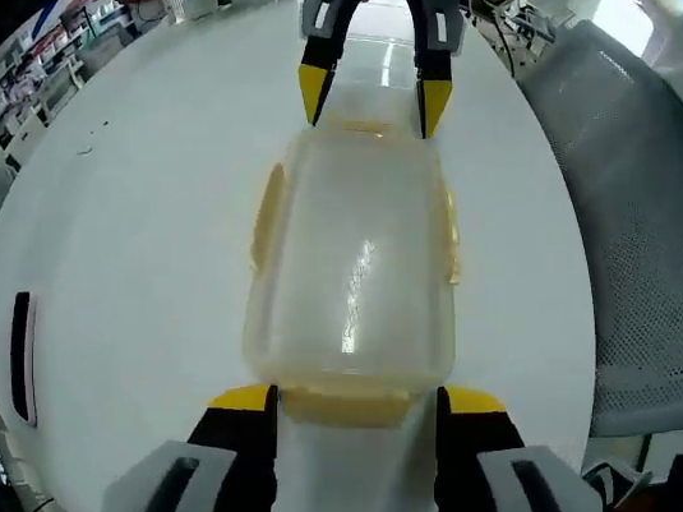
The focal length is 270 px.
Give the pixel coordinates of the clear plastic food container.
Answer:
(350, 266)

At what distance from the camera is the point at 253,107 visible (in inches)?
8.84

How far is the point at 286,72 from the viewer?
0.834ft

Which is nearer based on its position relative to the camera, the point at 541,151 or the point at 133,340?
the point at 133,340

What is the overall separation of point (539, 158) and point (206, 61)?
1.514 ft

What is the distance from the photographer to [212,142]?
0.678 ft

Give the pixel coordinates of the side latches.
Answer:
(264, 215)

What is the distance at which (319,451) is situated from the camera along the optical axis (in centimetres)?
11.4

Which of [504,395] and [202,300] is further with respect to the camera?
[202,300]

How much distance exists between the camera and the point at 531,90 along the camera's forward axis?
0.828 ft

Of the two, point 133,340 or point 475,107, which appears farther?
point 475,107

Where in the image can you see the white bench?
[120, 240]

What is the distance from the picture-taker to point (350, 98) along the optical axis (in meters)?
0.224

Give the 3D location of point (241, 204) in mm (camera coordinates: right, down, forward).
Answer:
(-69, -35, 176)

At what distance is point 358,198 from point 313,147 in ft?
0.196

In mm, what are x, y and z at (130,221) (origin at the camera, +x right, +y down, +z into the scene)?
(-180, -30, 177)

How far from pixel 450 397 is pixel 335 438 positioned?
0.210 feet

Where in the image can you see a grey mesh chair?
(669, 253)

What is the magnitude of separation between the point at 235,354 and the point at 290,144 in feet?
0.509

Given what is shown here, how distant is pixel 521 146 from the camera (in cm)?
20.2

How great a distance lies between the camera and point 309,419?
0.120 meters
